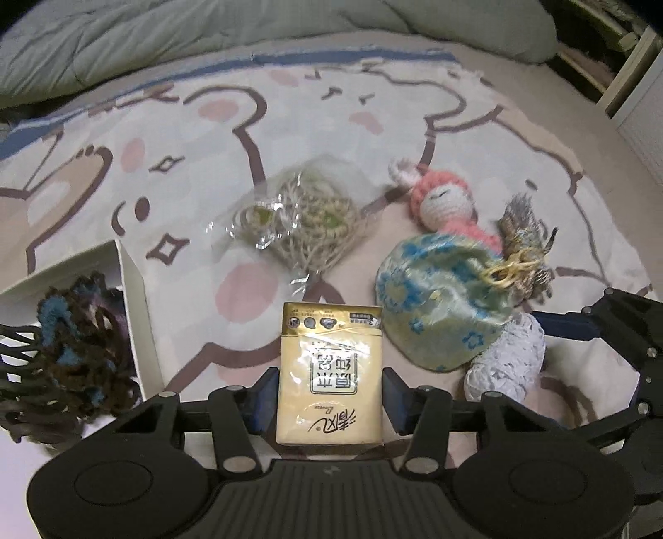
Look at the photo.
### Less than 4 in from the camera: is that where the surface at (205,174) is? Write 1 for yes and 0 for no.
0

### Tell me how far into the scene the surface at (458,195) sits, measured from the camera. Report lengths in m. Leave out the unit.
0.223

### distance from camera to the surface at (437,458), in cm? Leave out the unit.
6.3

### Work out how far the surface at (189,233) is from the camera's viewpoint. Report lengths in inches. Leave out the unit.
8.6

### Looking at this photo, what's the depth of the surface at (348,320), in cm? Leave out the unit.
15.4

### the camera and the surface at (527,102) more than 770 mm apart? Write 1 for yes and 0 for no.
0

